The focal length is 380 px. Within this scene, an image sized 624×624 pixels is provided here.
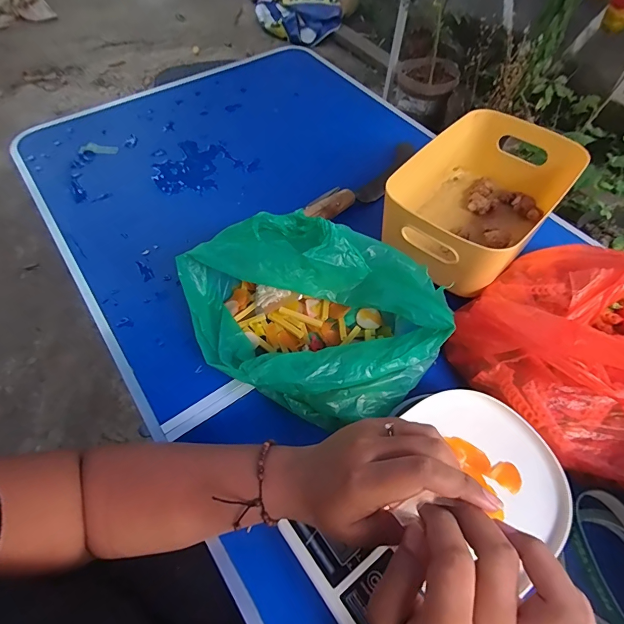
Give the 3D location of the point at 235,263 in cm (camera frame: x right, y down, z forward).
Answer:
(-8.3, -5.3, 41.6)

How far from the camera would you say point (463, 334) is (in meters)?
0.405

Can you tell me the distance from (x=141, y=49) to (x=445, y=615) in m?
2.631

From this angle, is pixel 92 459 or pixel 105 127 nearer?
pixel 92 459

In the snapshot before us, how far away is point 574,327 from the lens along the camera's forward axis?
306 mm

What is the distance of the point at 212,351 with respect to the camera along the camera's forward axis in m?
0.401

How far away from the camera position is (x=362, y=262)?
41.1 centimetres

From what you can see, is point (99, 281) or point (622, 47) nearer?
point (99, 281)

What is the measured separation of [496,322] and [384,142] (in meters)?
0.465

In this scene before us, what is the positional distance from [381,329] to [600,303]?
8.49 inches

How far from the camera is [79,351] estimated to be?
3.676ft

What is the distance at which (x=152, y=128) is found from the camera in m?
0.642

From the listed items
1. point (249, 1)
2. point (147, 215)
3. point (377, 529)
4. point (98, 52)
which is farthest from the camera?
point (249, 1)

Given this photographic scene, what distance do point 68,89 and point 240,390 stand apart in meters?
2.041

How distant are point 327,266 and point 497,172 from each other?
1.086 feet

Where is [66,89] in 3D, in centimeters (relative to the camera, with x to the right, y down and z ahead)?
(-113.1, -102.9, 175.9)

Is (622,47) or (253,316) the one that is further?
(622,47)

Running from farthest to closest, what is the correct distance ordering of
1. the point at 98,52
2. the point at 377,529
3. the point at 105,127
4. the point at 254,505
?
the point at 98,52
the point at 105,127
the point at 254,505
the point at 377,529

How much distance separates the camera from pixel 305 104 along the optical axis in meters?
0.721

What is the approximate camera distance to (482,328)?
38.2 cm

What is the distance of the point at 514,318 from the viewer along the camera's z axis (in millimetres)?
348

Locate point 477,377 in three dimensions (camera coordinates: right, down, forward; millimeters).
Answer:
(168, 67, 387)

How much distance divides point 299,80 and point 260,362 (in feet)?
1.975
